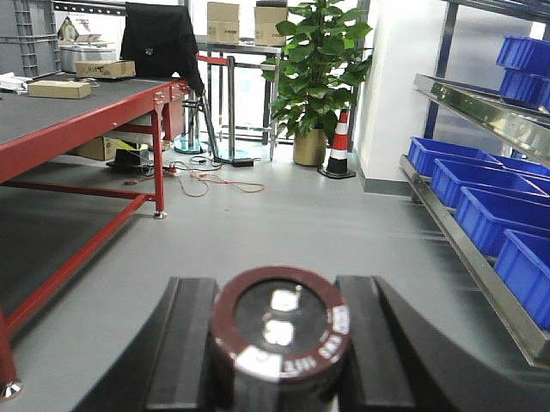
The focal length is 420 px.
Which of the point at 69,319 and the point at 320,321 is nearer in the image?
the point at 320,321

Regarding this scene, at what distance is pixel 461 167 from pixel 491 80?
2.574ft

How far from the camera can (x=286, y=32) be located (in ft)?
10.249

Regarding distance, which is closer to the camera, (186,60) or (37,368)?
(37,368)

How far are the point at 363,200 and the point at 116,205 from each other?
5.286 ft

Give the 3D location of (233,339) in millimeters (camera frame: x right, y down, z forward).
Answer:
(-8, 29, 84)

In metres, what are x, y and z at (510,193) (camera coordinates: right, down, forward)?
(1.049, 0.010, 1.928)

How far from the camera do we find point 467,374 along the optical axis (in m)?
0.073

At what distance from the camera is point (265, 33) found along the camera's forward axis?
3.327m

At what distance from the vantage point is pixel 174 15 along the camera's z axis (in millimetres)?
2473

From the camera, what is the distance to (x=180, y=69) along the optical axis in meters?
2.640

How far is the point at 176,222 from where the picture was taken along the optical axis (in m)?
2.484

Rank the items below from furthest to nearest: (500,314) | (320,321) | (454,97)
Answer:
(454,97) > (500,314) > (320,321)

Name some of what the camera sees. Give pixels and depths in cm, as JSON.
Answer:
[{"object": "leafy green plant", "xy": [318, 61], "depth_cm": 315.5}, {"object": "red-and-white cone", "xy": [339, 142], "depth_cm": 325.5}, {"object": "capacitor", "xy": [278, 323], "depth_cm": 8.7}]

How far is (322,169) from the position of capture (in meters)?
3.389

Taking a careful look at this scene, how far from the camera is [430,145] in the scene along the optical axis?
263.2cm

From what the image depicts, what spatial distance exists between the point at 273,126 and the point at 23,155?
2362 mm

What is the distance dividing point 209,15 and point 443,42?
5.647 feet
